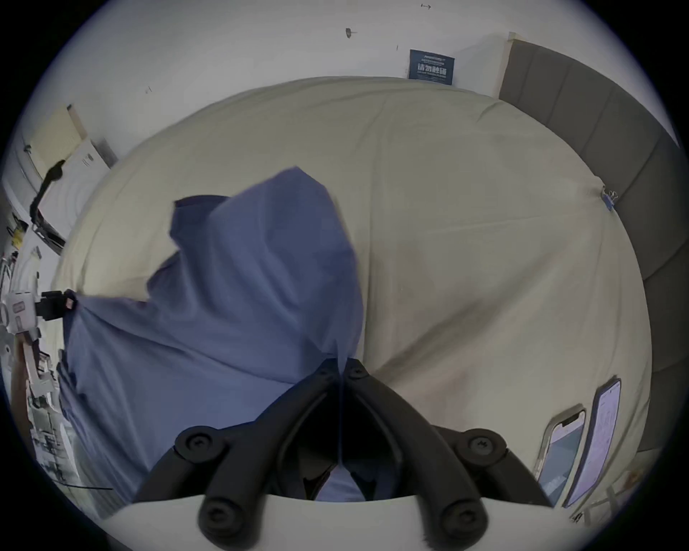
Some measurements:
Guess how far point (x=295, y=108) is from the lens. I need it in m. I'd estimate 0.349m.
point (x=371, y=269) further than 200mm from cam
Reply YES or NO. NO
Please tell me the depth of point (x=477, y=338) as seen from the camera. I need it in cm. That's 12.8cm.
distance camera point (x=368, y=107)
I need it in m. Roughly 0.302m.
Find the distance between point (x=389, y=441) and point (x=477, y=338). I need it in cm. Just about 11.6cm.
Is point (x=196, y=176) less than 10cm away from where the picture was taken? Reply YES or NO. NO
